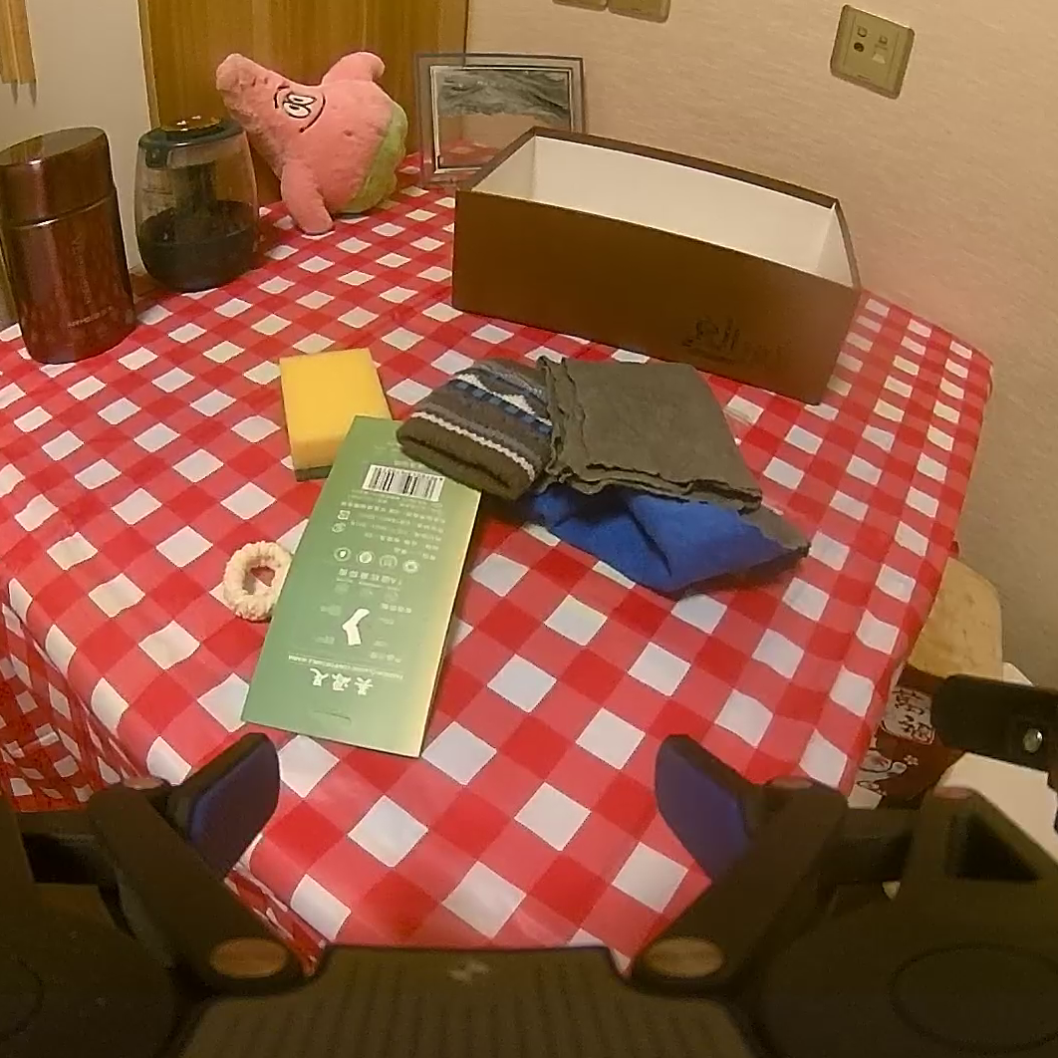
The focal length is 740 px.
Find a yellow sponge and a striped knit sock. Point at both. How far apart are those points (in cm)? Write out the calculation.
Yellow sponge: at (334, 407), depth ≈ 48.9 cm
Striped knit sock: at (478, 422), depth ≈ 44.9 cm
Offset across the image ≈ 9.9 cm
Depth offset = 48.9 - 44.9 = 4.0 cm
Total distance = √(offset across the image² + depth offset²) = √(9.9² + 4.0²) = 10.7 cm
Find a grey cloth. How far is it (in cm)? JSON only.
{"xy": [638, 422], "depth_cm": 47.4}
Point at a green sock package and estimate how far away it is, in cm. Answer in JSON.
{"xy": [364, 582], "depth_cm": 39.8}
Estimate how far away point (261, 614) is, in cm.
39.6
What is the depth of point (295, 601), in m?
0.39
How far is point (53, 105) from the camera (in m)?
0.73
